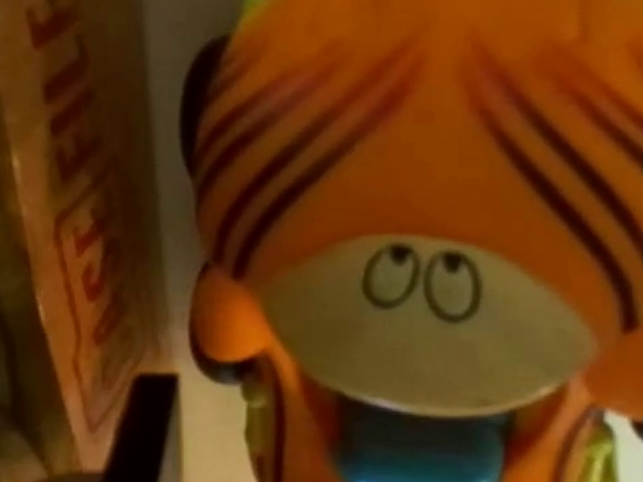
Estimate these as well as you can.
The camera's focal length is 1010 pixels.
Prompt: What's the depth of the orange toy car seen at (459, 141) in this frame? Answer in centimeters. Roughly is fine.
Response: Around 13 centimeters.

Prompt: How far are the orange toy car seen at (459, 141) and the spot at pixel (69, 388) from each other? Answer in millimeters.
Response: Around 87 millimeters.

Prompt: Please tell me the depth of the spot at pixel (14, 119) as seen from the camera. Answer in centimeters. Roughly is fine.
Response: Around 15 centimeters.

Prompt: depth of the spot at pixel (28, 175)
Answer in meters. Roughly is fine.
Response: Around 0.16 meters.

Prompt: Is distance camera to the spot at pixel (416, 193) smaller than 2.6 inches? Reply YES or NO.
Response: NO.

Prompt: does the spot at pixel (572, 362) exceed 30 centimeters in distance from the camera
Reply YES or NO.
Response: NO.

